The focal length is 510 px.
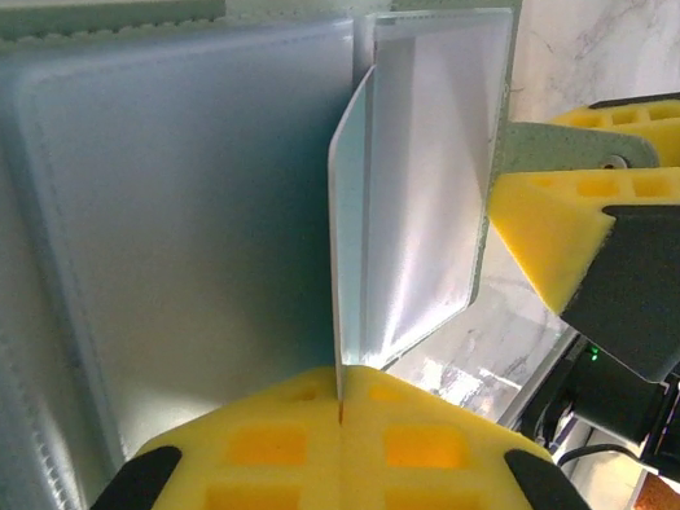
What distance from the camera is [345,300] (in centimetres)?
11.9

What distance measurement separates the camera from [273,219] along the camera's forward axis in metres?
0.10

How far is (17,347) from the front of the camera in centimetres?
6.4

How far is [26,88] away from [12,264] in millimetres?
21

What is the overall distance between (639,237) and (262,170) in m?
0.09

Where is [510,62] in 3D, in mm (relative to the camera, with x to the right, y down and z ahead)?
(52, -59, 153)

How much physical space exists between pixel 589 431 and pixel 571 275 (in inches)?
15.72

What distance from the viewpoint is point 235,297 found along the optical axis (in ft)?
0.30

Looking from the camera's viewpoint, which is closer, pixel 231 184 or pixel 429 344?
pixel 231 184

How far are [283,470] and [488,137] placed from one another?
118 mm

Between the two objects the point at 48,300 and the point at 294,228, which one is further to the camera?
the point at 294,228

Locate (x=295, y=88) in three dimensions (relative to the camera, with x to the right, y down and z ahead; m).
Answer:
(-0.008, -0.029, 0.087)

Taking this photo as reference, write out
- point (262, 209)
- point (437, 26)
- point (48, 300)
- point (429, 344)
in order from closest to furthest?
1. point (48, 300)
2. point (262, 209)
3. point (437, 26)
4. point (429, 344)

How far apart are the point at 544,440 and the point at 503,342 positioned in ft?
0.65

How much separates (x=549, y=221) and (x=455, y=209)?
26 mm

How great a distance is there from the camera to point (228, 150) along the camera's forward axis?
8.0 cm

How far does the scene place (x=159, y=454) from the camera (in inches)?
2.45

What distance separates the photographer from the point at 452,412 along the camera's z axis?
0.07m

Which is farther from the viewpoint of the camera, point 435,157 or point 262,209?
point 435,157

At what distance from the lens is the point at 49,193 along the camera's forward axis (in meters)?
0.06

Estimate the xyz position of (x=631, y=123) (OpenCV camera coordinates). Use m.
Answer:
(0.093, -0.042, 0.160)

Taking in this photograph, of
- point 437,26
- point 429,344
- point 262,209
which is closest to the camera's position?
point 262,209

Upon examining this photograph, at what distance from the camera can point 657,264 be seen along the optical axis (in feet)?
0.41
